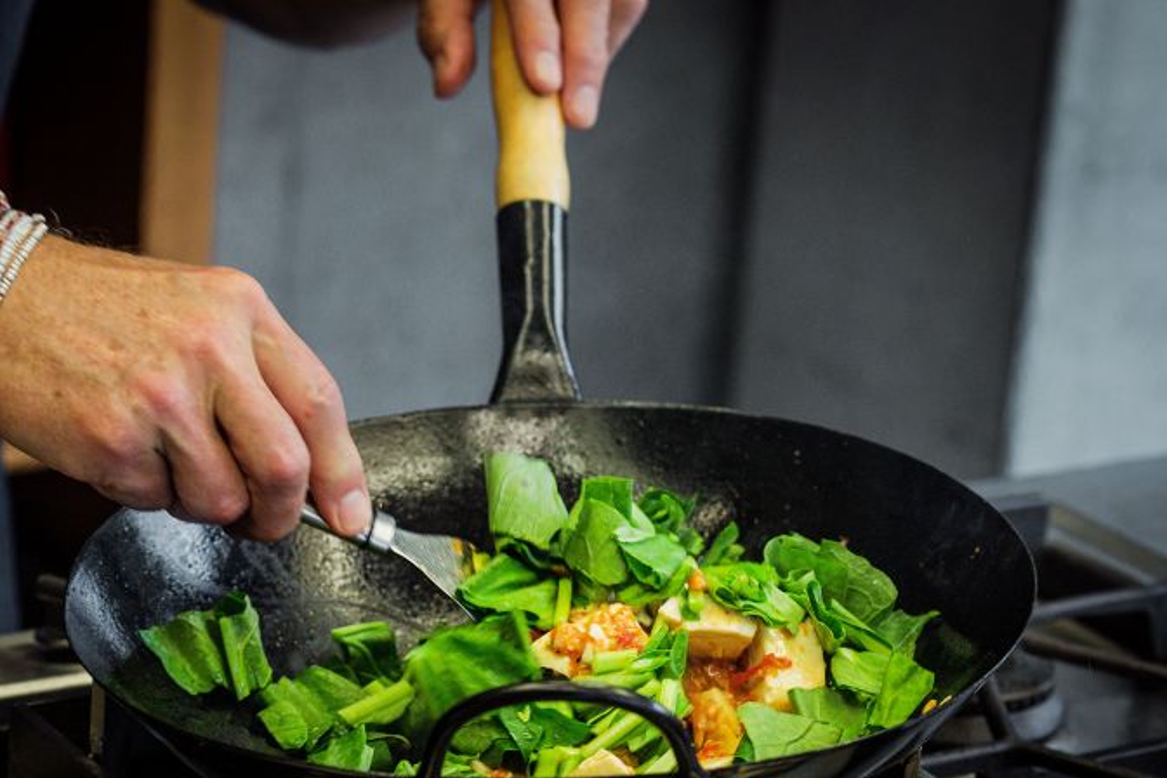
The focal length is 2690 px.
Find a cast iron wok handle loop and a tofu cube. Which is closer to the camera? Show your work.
Cast iron wok handle loop: pixel (567, 692), depth: about 79.2 cm
Tofu cube: pixel (712, 629), depth: about 98.7 cm
Depths: 79.2 < 98.7
Closer: cast iron wok handle loop
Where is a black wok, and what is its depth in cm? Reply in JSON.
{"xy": [455, 504], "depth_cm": 111.2}
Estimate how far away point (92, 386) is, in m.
0.880
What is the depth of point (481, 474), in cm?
111.3
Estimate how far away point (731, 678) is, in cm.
99.5
